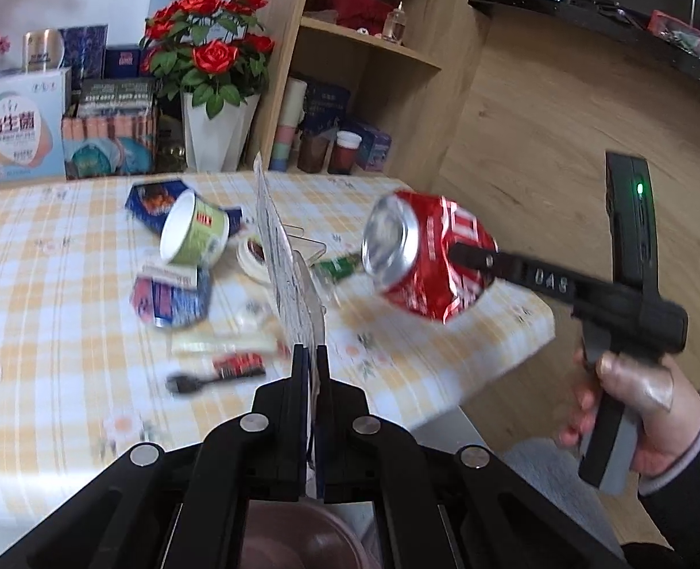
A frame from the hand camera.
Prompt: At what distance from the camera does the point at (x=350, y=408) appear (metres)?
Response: Approximately 0.09m.

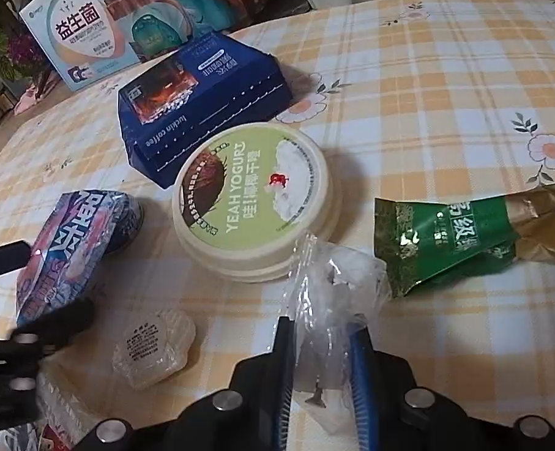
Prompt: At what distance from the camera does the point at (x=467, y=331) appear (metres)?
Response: Approximately 0.14m.

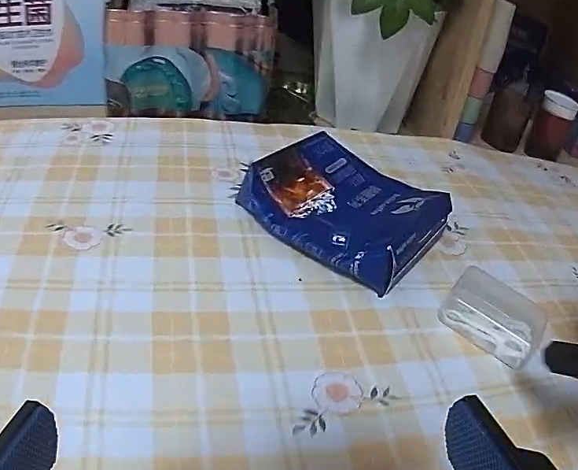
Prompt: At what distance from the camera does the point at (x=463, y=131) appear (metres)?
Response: Approximately 0.67m.

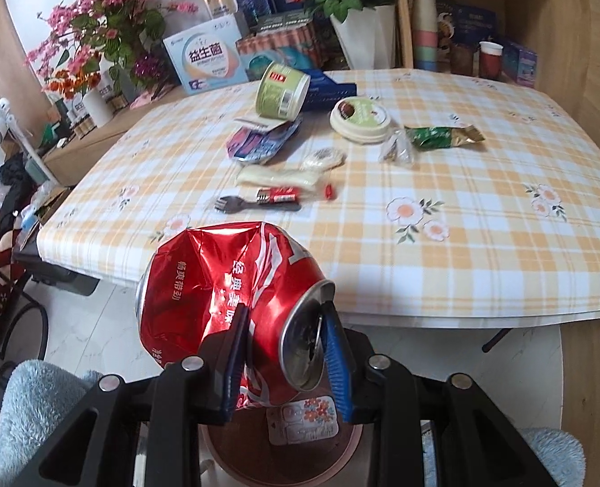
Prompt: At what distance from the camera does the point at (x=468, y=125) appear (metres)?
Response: Approximately 0.36m.

